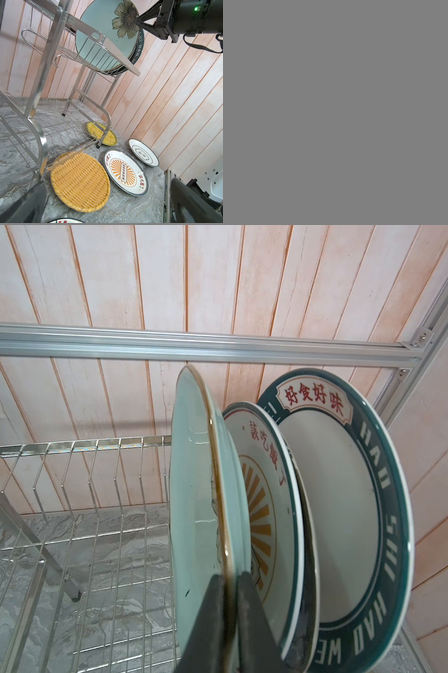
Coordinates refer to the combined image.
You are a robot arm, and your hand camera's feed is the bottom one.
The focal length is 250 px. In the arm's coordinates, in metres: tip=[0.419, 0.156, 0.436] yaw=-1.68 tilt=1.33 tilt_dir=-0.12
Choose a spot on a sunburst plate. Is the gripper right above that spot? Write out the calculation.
Sunburst plate: pixel (265, 504)
Going straight down, the gripper lands at: (226, 588)
Error right in the image ≈ 0.025 m
Error up in the image ≈ 0.055 m
Image right, in the arm's axes = (cos(yaw), sin(yaw)) = (cos(-1.68), sin(-1.68)) = (-0.109, -0.994)
Image up, in the arm's axes = (-sin(yaw), cos(yaw)) = (0.994, -0.109)
Move = error right × image right + error up × image up = 0.025 × (-0.109, -0.994) + 0.055 × (0.994, -0.109) = (0.052, -0.031) m
New position = tip + move = (0.419, 0.156) + (0.052, -0.031) = (0.471, 0.125) m
Length of the move = √(0.052² + (-0.031)²) = 0.061 m
Lined up (within 0.02 m)? 0.061 ≥ 0.02, so no
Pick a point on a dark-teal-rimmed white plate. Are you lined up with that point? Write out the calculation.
Dark-teal-rimmed white plate: pixel (346, 520)
Going straight down, the gripper lands at: (226, 588)
Error right in the image ≈ 0.074 m
Error up in the image ≈ 0.047 m
Image right, in the arm's axes = (cos(yaw), sin(yaw)) = (cos(-1.68), sin(-1.68)) = (-0.109, -0.994)
Image up, in the arm's axes = (-sin(yaw), cos(yaw)) = (0.994, -0.109)
Move = error right × image right + error up × image up = 0.074 × (-0.109, -0.994) + 0.047 × (0.994, -0.109) = (0.039, -0.079) m
New position = tip + move = (0.419, 0.156) + (0.039, -0.079) = (0.458, 0.077) m
Length of the move = √(0.039² + (-0.079)²) = 0.088 m
Lined up (within 0.02 m)? 0.088 ≥ 0.02, so no
